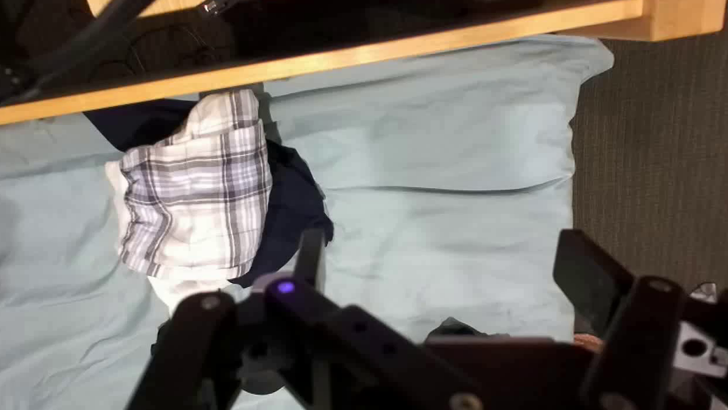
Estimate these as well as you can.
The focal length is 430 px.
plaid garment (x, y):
(197,199)
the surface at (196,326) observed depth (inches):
3.9
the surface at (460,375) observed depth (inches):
3.0
